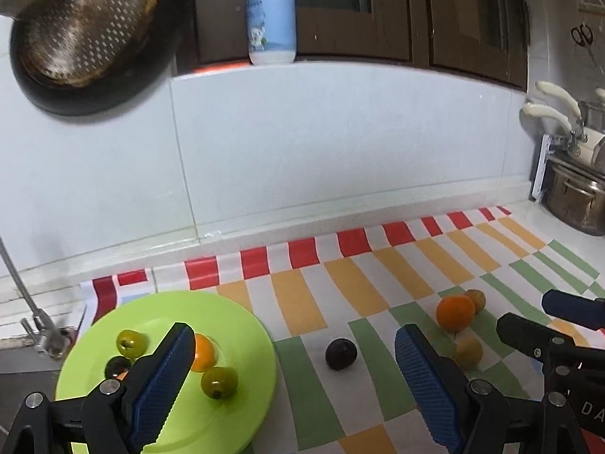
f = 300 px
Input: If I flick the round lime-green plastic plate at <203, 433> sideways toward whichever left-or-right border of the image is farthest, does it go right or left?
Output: right
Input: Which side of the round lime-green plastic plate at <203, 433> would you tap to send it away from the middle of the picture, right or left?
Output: right
